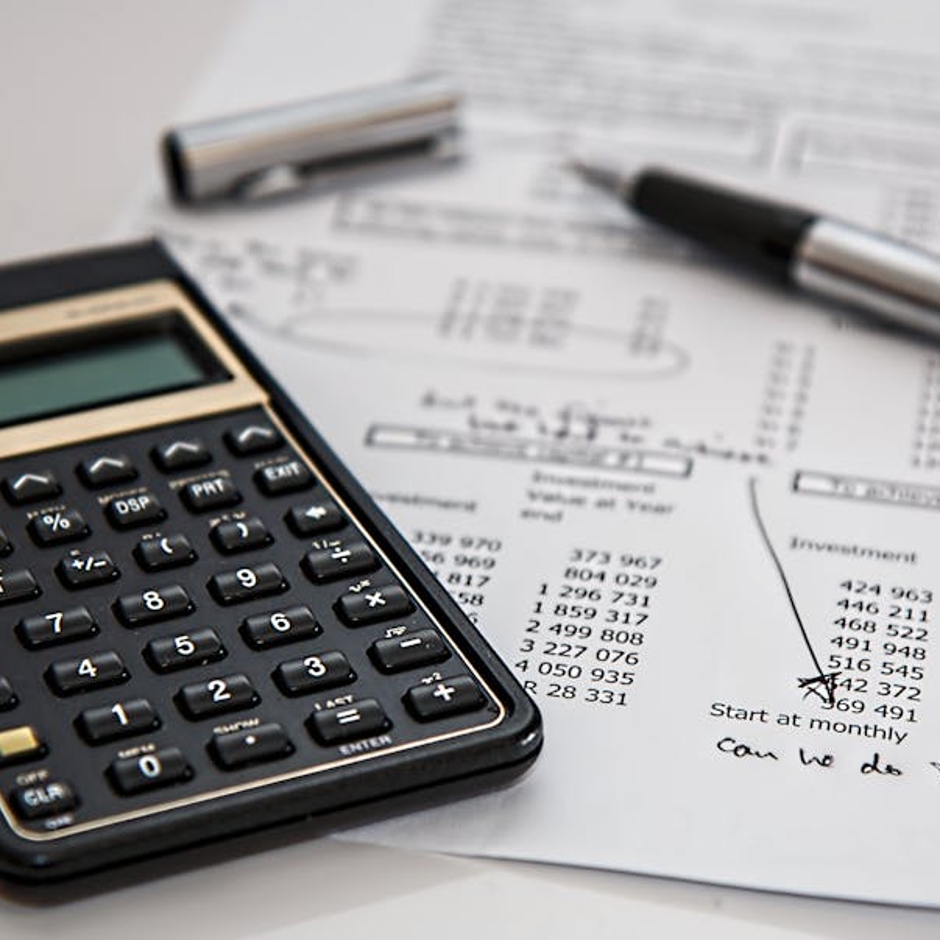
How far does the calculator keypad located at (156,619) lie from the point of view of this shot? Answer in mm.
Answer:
409
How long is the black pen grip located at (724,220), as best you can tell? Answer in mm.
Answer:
33
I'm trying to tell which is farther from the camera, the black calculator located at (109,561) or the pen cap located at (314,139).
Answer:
pen cap
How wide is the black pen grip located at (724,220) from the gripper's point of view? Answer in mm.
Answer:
12
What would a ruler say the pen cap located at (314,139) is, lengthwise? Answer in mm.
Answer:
59
